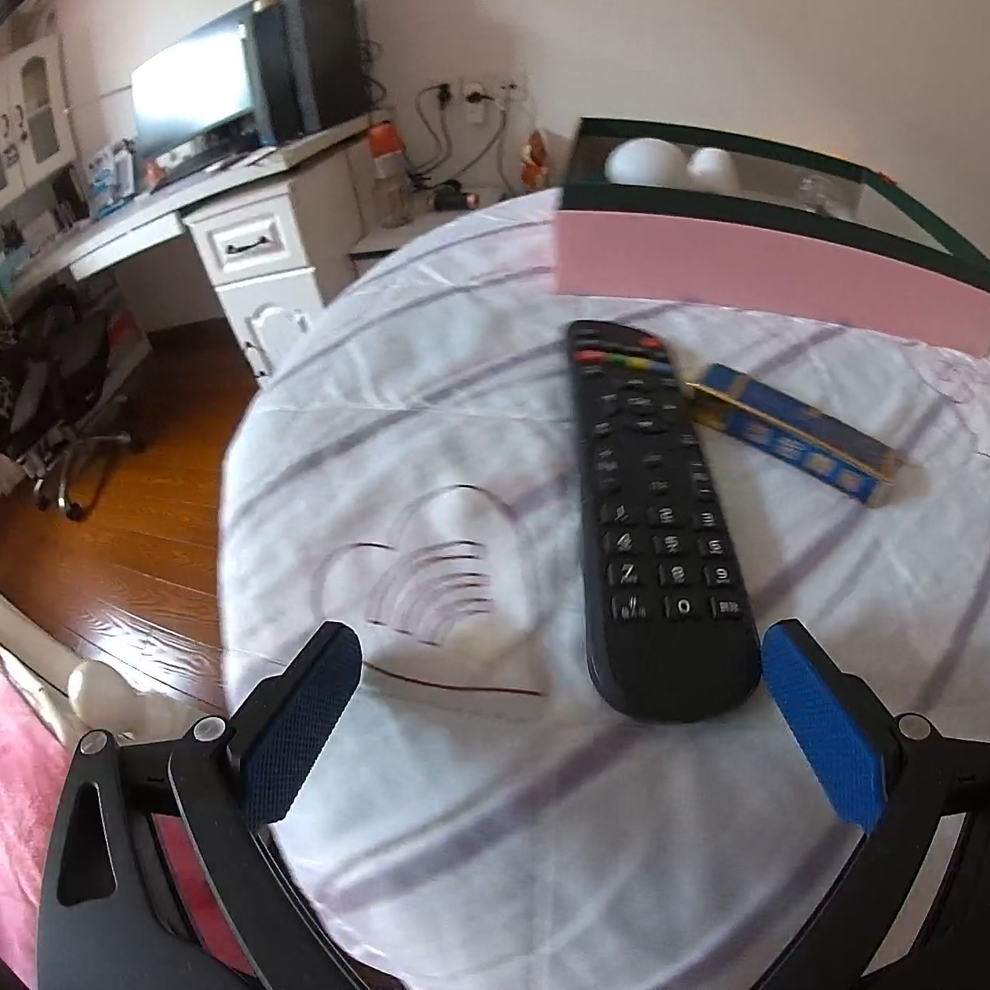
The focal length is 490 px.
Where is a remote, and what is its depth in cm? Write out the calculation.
Position in the image: (651, 512)
Edges: (581, 525), (723, 516)
Apparent size = √((723 − 581)² + (525 − 516)²) = 142 px
Actual size ≈ 3.9 cm
Depth = focal length × actual size / apparent size = 490 × 3.9 / 142 = 13.5 cm
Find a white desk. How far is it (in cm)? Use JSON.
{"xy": [255, 230], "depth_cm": 71.8}
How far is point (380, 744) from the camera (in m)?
0.10
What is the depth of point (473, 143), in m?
1.03
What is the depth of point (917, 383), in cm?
18.6
